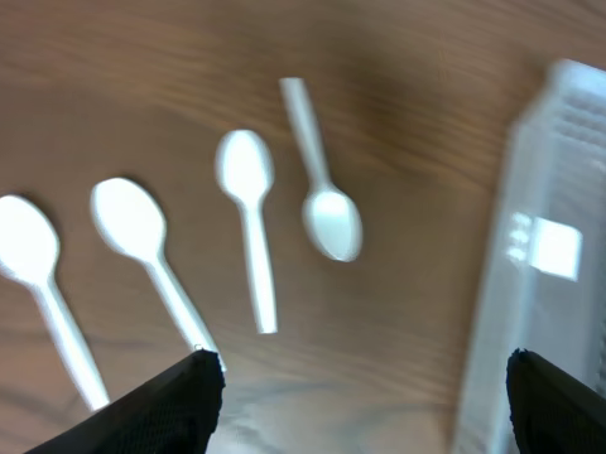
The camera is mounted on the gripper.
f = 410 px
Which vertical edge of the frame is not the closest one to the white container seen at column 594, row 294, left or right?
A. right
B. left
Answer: B.
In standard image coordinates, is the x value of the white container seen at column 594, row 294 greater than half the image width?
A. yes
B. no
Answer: A.
